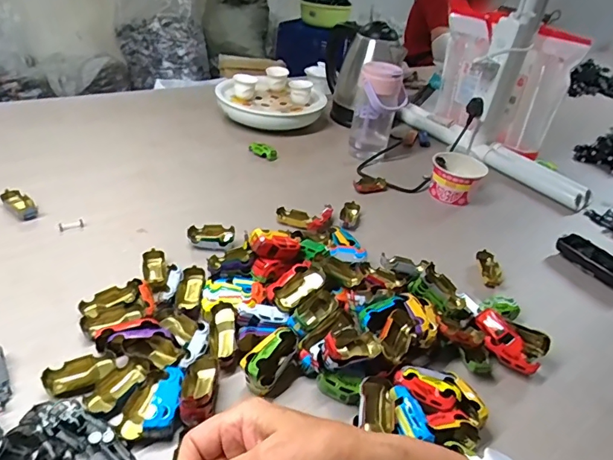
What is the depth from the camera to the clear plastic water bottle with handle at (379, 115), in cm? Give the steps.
Edges: (381, 62), (365, 160)
True size across the line of sight ≈ 20.1 cm
Size in pixels = √((381 - 365)² + (160 - 62)²) = 99 px
Focal length ≈ 450 px
Depth = focal length × true size / size in pixels = 450 × 20.1 / 99 = 91.4 cm
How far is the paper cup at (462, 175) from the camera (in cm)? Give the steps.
Edges: (431, 172), (488, 172)
True size across the line of sight ≈ 10.4 cm
Size in pixels = 488 - 431 = 57 px
Depth = focal length × true size / size in pixels = 450 × 10.4 / 57 = 82.1 cm
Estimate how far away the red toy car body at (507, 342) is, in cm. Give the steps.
Edges: (477, 313), (532, 374)
True size across the line of sight ≈ 9.4 cm
Size in pixels = √((532 - 477)² + (374 - 313)²) = 82 px
Depth = focal length × true size / size in pixels = 450 × 9.4 / 82 = 51.6 cm
